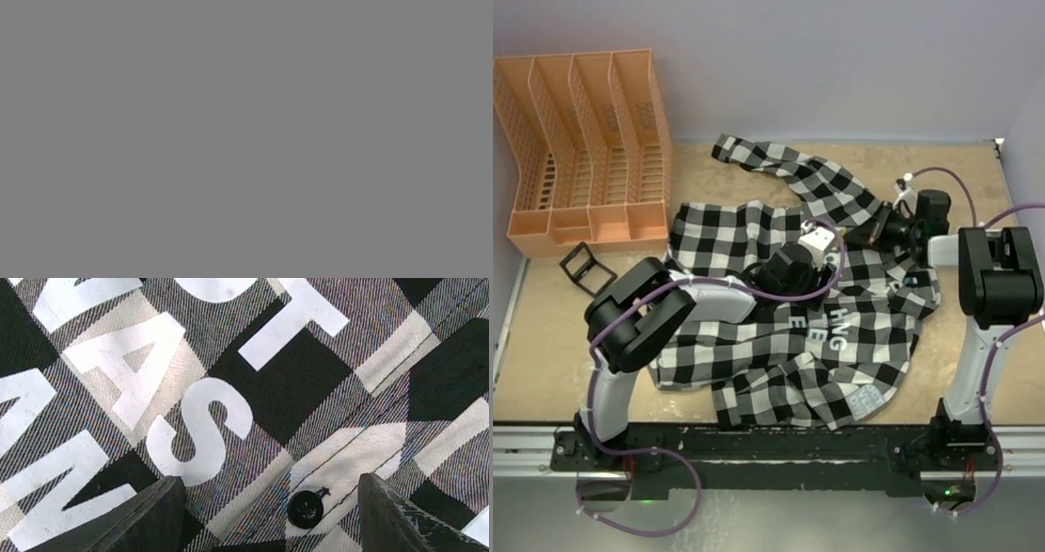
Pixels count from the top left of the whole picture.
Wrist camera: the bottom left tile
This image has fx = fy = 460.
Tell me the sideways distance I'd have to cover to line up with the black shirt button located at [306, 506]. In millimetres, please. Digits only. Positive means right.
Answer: 12
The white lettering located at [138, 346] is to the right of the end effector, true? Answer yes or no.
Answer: no
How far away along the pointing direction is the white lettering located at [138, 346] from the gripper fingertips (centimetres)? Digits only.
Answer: 3.6
